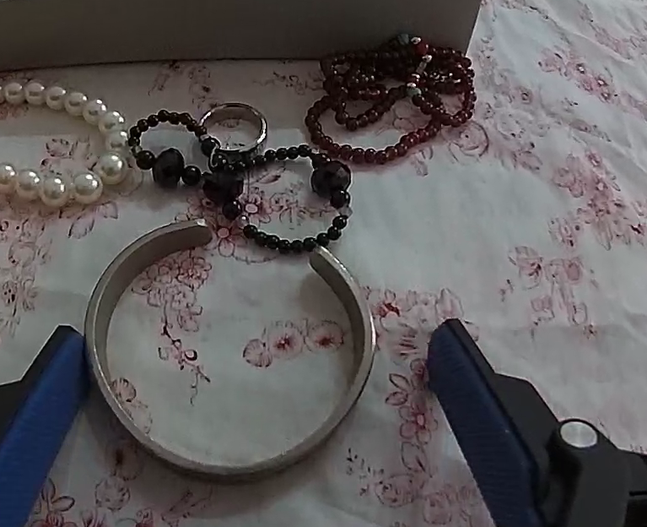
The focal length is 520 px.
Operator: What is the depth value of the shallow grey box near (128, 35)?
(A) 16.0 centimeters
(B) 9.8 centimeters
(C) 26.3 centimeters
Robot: (A)
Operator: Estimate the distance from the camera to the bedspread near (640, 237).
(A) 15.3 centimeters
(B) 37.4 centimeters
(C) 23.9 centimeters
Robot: (A)
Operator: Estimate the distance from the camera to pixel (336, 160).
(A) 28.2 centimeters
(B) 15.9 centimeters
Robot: (B)
